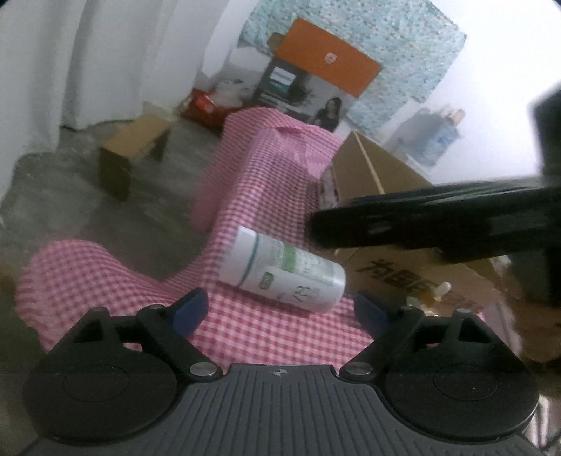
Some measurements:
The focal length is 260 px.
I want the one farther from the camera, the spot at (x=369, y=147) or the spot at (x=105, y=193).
The spot at (x=105, y=193).
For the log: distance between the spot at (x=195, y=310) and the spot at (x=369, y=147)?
Approx. 32.3 cm.
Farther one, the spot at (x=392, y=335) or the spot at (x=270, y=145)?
The spot at (x=270, y=145).
